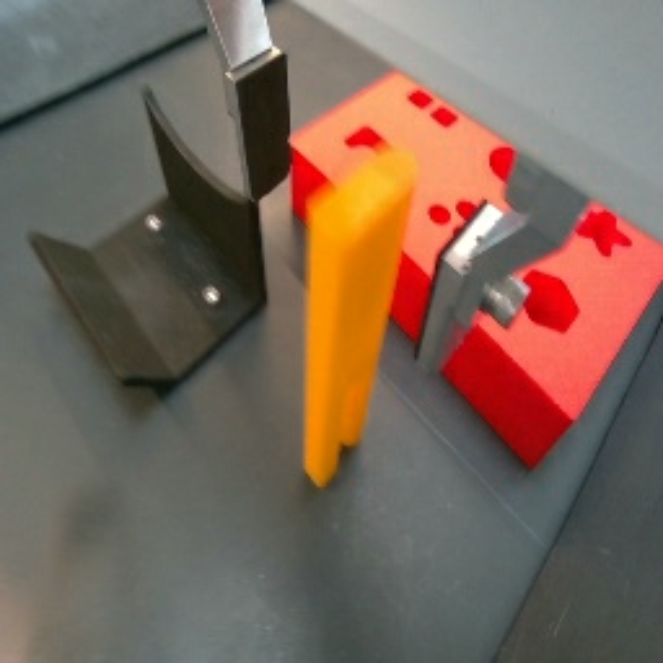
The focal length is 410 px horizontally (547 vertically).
> Camera distance of the spot at pixel 547,635?
It's about 0.185 metres away.
> Camera distance of the spot at pixel 400,265?
It's about 0.259 metres away.
> Camera distance of the spot at pixel 441,589?
It's about 0.211 metres away.
> Camera distance of the spot at pixel 325,104?
It's about 0.411 metres away.
